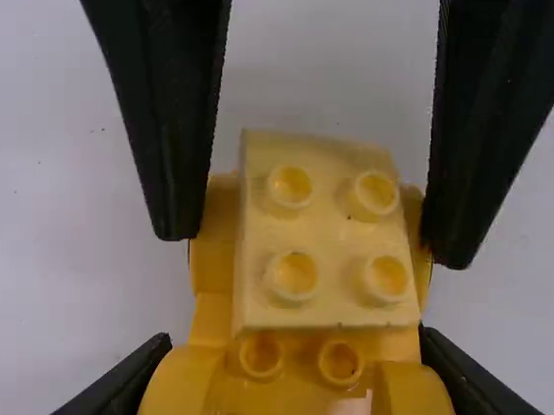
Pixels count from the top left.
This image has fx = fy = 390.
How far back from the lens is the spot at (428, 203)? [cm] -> around 8.4 centimeters
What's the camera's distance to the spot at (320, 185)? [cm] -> around 7.9 centimeters
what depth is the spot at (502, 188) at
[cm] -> around 6.6 centimeters
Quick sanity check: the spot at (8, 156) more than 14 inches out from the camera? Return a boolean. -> false
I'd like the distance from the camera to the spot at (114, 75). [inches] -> around 2.6 inches
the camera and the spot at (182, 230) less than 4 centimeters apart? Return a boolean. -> false
